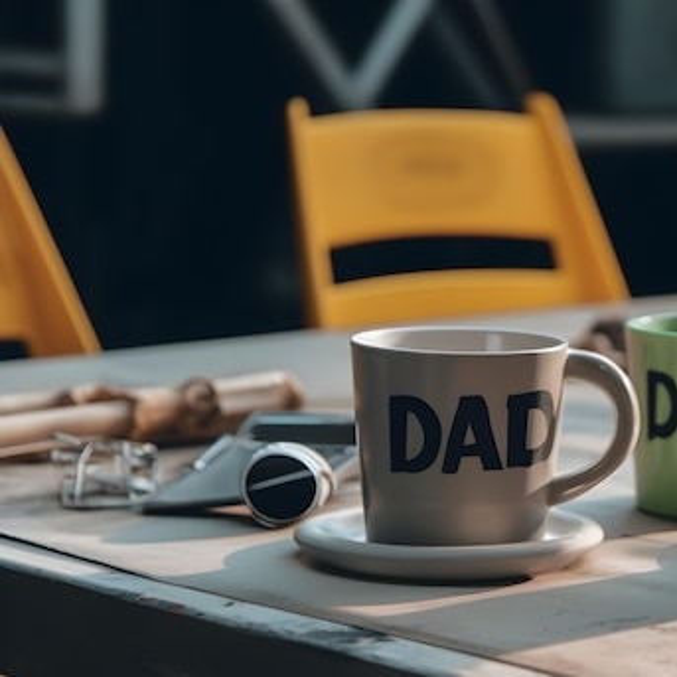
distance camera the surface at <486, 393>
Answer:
It's about 1.192 m away.
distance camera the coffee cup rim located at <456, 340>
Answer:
It's about 1.269 m away.
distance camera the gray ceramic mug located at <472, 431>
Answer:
It's about 1.194 m away.
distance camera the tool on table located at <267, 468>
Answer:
It's about 1.305 m away.
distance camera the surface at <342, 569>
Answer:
It's about 1.209 m away.
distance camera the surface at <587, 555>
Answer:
It's about 1.248 m away.
